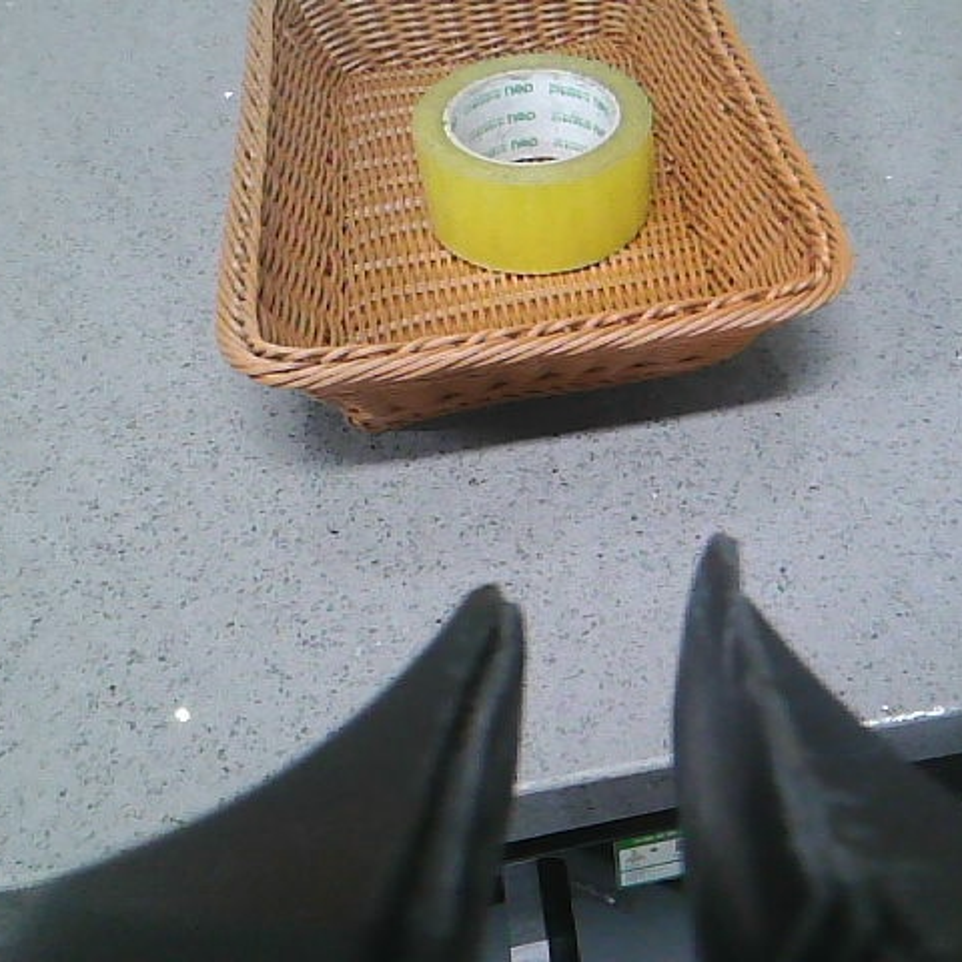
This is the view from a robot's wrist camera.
| the brown wicker basket at [345, 305] → the yellow tape roll at [532, 145] length | 0.133 metres |
| width of the yellow tape roll at [532, 145] in scene | 0.103 metres |
| the yellow tape roll at [532, 145] depth from viewpoint | 0.507 metres |
| the brown wicker basket at [345, 305] z-depth | 0.452 metres |
